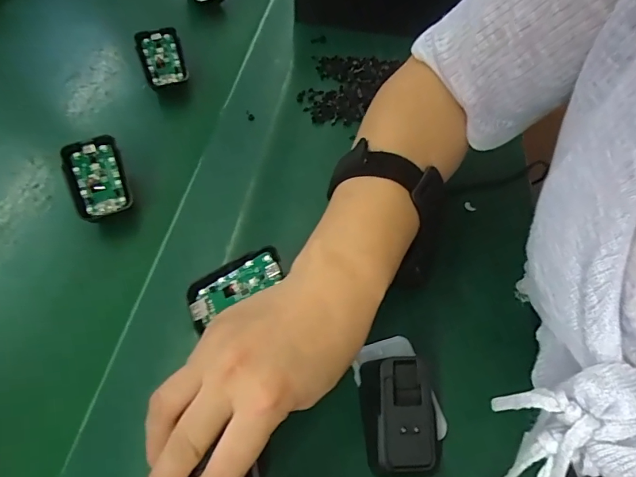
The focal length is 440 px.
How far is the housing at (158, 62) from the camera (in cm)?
46.3
